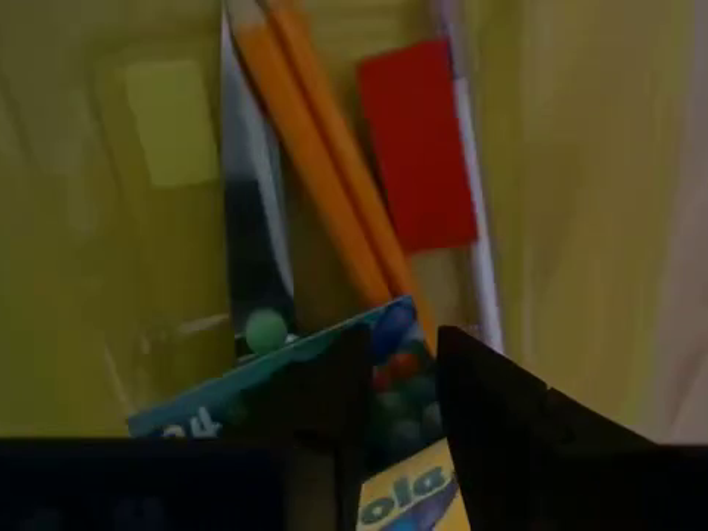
Depth check: is the crayon box at <400, 494> in front of the point at <545, 280> from the camera's point of view? yep
Depth check: is the point at <567, 58> in front of the point at <42, 152> from the camera's point of view? nope
Depth check: is the point at <683, 391> in front of the point at <339, 353> from the camera's point of view? nope
